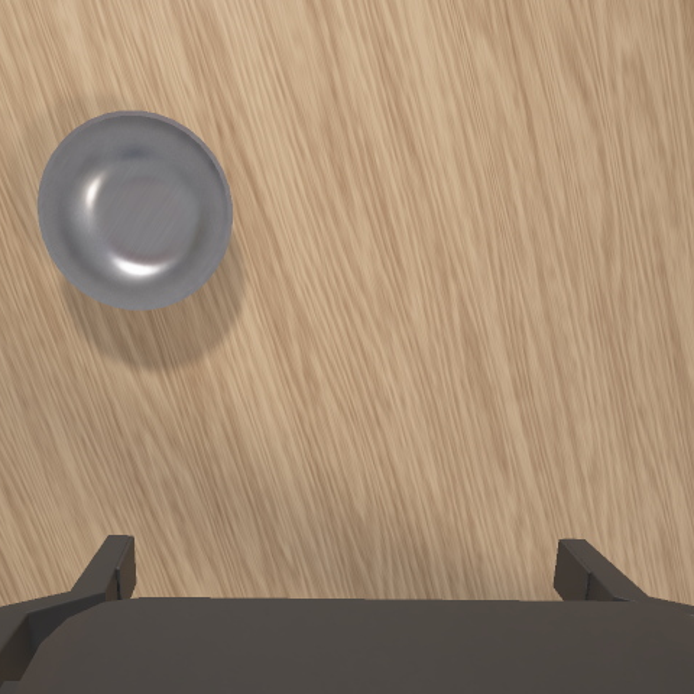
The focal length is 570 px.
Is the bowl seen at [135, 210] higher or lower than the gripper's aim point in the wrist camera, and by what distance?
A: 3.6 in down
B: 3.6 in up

B

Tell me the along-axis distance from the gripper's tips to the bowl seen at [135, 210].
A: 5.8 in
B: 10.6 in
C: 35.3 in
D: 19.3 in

B

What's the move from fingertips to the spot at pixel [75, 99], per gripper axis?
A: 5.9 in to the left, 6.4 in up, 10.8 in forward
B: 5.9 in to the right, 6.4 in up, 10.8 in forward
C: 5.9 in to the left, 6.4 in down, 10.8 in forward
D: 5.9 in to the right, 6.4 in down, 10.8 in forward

A

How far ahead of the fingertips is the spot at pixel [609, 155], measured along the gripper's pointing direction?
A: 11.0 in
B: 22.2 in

A

